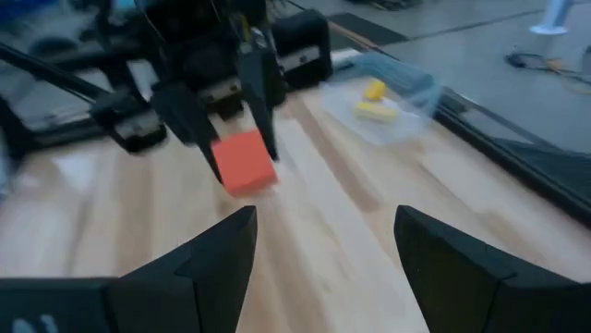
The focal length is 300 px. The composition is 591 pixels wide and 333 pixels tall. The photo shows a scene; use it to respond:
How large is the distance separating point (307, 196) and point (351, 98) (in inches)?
11.43

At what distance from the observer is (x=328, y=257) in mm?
346

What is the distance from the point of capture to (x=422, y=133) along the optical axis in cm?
52.2

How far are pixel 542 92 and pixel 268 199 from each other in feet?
9.962

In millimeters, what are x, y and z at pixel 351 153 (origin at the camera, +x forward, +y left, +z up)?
(493, -85, 26)

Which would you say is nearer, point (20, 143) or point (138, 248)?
point (138, 248)

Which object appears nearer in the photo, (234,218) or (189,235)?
(234,218)

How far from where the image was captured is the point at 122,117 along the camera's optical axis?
0.734 feet

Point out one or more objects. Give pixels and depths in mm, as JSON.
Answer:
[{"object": "cube", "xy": [245, 161], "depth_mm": 175}]

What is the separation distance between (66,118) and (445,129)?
752 millimetres

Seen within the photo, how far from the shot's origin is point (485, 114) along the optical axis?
7.599 ft

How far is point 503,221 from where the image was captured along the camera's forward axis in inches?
14.36

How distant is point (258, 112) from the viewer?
0.635 ft

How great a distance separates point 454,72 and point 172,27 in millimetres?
3267

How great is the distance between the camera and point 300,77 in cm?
24.8

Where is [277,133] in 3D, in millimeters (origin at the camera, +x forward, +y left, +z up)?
(554, 41, 65)

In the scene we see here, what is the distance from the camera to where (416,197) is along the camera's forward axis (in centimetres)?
40.8
